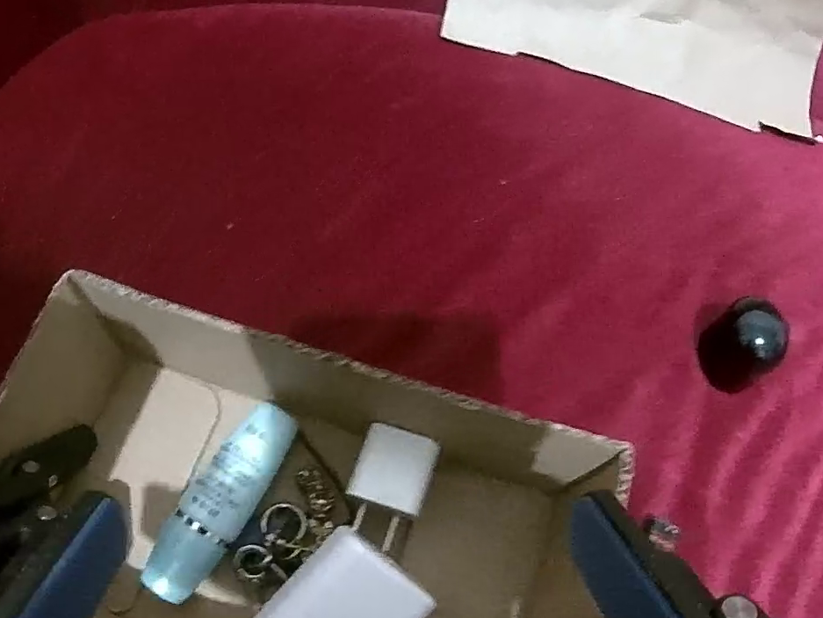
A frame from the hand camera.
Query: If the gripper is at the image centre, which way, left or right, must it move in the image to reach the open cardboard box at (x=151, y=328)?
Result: Left.
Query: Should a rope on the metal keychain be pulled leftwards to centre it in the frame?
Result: No.
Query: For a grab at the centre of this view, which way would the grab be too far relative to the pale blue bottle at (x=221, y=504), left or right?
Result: Right.
